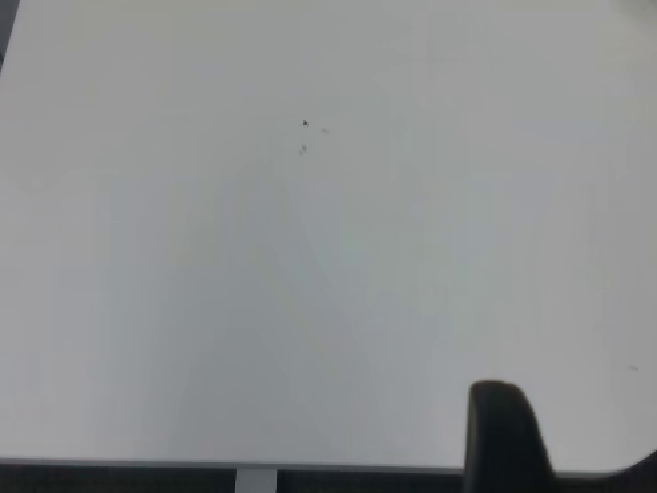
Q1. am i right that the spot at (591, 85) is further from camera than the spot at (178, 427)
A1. Yes.

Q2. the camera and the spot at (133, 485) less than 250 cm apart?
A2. Yes.

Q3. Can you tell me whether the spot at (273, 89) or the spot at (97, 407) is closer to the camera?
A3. The spot at (97, 407).

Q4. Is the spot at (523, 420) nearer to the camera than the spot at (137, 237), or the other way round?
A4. The spot at (523, 420).

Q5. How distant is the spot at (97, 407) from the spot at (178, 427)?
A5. 4.9 cm.

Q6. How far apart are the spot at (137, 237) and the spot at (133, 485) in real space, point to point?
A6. 93.1 cm.

